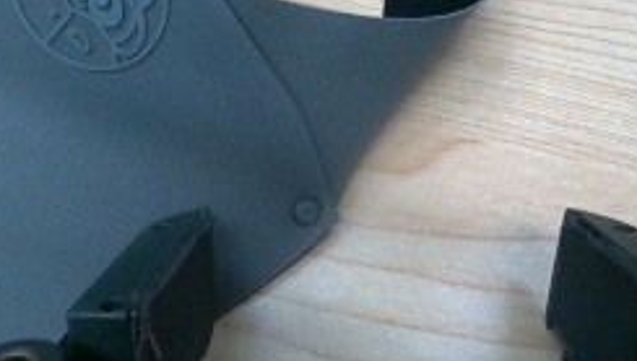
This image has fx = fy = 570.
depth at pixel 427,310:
113 mm
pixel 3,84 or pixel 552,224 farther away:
pixel 552,224
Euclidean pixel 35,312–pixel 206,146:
43 mm
